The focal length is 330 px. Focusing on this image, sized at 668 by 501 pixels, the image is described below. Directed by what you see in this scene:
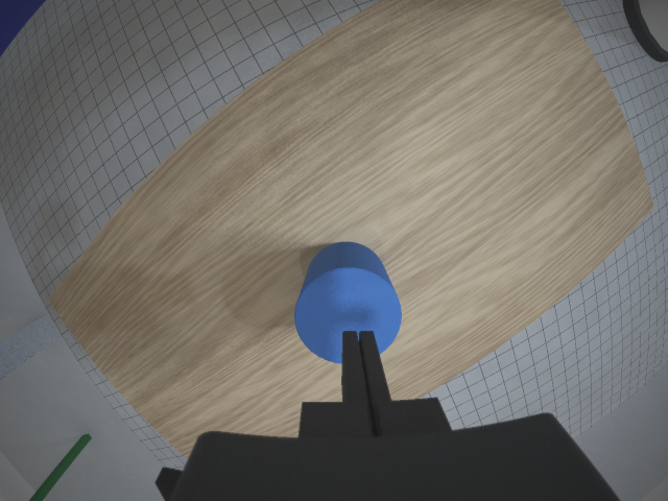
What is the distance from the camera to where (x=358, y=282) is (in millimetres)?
168

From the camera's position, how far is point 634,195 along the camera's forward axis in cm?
21.5

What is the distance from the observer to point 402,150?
0.215 m

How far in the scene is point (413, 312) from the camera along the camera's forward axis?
9.56 inches

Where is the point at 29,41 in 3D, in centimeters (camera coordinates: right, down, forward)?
(-32.8, -22.5, 18.6)

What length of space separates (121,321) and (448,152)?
1.021ft

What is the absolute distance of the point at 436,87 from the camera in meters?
0.204

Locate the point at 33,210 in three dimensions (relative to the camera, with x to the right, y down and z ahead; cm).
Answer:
(-30.4, -4.1, 22.9)

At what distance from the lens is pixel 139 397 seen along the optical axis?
0.895ft

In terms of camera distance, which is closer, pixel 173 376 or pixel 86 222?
pixel 86 222

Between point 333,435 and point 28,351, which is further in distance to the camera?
point 28,351

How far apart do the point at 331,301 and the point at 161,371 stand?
20.5cm

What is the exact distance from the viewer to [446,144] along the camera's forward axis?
21.3cm

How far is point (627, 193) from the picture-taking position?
0.704 ft

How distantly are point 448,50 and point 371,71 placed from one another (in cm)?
6.1

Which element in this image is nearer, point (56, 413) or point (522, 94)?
point (522, 94)

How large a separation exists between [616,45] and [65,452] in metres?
3.174
